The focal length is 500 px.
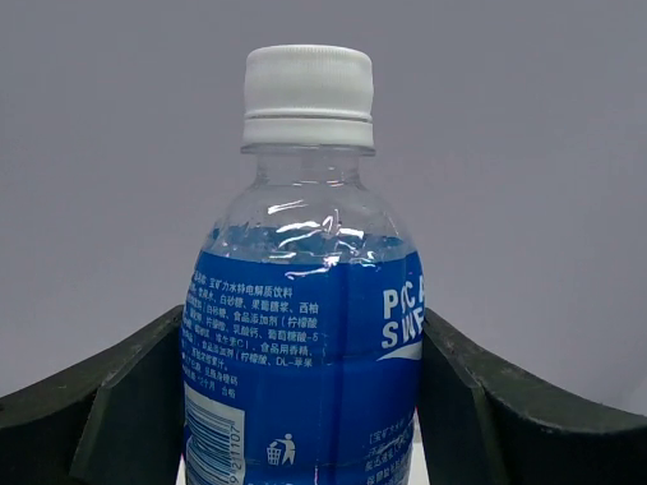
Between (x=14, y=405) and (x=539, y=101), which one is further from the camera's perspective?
(x=539, y=101)

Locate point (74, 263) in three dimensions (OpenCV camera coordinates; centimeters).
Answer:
(-26.4, 2.3, 52.7)

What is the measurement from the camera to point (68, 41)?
42.1 cm

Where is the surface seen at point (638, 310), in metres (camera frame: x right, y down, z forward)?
(0.507, 0.110, 0.789)

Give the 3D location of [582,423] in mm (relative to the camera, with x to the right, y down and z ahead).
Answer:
(34, 24, 64)

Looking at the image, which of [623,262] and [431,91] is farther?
[623,262]

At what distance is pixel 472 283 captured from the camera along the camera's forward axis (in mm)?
675

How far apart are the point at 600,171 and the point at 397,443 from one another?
623mm

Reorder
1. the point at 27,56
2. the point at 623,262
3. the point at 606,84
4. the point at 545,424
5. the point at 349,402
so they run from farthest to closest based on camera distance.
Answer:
the point at 623,262
the point at 606,84
the point at 27,56
the point at 349,402
the point at 545,424

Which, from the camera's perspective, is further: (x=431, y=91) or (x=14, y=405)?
(x=431, y=91)

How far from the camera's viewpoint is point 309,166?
11.8 cm

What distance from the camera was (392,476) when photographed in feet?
0.377

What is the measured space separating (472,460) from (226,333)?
5.3 cm

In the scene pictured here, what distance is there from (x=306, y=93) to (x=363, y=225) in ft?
0.105

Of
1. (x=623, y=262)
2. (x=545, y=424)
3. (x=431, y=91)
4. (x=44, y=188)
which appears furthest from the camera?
(x=623, y=262)

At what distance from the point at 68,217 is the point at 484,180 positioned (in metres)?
0.457

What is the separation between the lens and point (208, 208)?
52.9 centimetres

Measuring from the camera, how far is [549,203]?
0.633m

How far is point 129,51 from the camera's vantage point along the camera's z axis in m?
0.435

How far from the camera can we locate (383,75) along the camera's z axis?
497 mm

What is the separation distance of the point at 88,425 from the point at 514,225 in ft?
2.062

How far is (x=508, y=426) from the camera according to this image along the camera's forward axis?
2.74 inches
